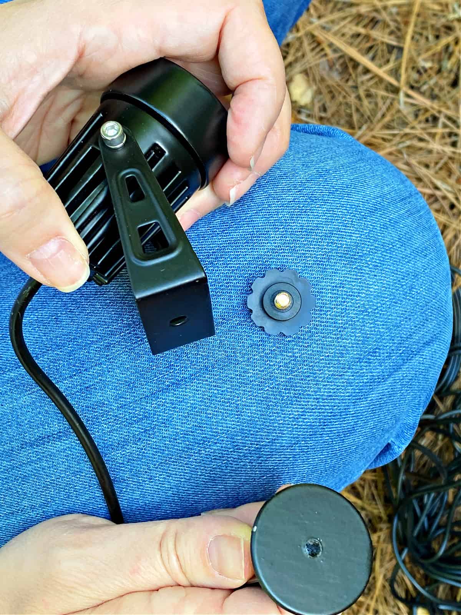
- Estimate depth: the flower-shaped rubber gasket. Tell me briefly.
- Estimated at 25.9 cm.
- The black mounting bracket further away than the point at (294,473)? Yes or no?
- no
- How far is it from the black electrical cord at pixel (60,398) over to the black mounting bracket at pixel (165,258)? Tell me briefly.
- Around 6.8 cm.
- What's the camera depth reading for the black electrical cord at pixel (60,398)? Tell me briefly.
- About 25.1 cm.
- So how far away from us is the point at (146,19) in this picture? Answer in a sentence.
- I'd estimate 25.6 cm.
